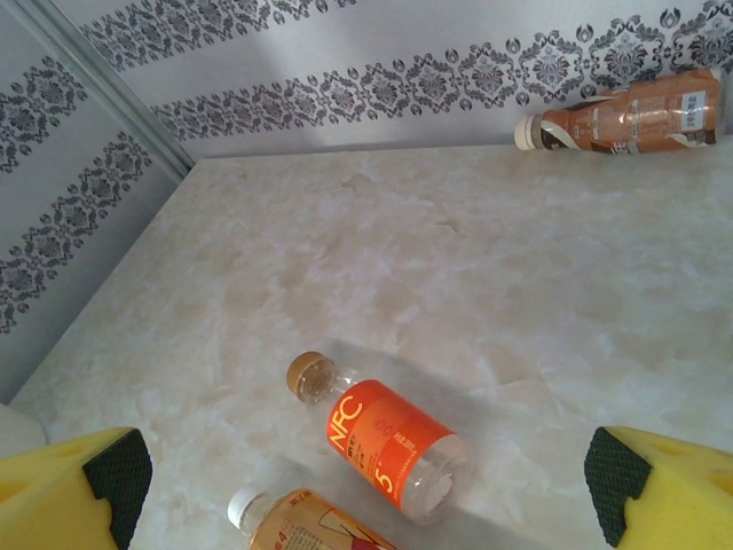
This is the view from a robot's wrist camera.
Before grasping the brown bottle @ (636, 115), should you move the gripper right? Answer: Yep.
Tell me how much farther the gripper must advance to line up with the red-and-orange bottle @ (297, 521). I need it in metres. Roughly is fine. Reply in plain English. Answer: Only counting the approach direction, the red-and-orange bottle @ (297, 521) is forward of the fingertip plane by 0.11 m.
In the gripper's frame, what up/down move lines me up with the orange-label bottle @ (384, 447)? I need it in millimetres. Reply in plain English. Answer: The up/down move of the end effector in its own frame that lines it up with the orange-label bottle @ (384, 447) is 140 mm down.
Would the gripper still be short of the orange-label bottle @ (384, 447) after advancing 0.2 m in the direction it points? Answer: Nope.
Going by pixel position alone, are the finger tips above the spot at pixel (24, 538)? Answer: Yep.
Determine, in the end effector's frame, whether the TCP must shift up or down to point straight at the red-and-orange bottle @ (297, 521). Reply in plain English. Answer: For pointing at the red-and-orange bottle @ (297, 521), the required vertical shift in gripper coordinates is down.
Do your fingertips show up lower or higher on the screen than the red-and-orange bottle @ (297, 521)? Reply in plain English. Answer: In the picture, the fingertips appear higher than the red-and-orange bottle @ (297, 521).
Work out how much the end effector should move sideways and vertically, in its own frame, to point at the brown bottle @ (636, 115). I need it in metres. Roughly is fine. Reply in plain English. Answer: To center the brown bottle @ (636, 115) on the tool axis, the gripper moves 0.22 m to the right and 0.04 m up.
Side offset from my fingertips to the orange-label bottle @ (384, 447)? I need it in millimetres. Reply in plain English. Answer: Laterally, the orange-label bottle @ (384, 447) lies away from the gripper tips by 11 mm to the right.
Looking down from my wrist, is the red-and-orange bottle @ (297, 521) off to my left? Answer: Yep.
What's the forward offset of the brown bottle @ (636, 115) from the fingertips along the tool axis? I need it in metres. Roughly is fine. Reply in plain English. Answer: The gripper's remaining advance to be level with the brown bottle @ (636, 115) is 0.31 m.
